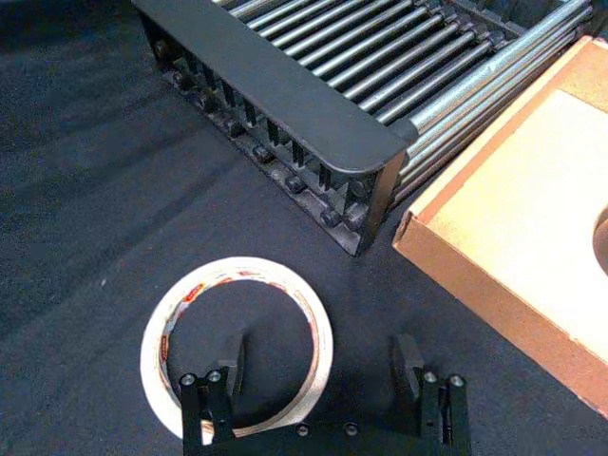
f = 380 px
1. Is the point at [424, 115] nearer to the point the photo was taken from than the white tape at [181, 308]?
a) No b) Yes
b) Yes
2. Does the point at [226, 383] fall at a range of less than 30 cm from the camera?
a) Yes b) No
a) Yes
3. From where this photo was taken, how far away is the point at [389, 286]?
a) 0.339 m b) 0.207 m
b) 0.207 m
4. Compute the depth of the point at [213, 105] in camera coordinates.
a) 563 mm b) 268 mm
b) 268 mm
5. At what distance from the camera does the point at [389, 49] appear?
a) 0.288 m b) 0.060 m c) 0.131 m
a) 0.288 m
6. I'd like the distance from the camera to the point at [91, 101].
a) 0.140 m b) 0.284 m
b) 0.284 m
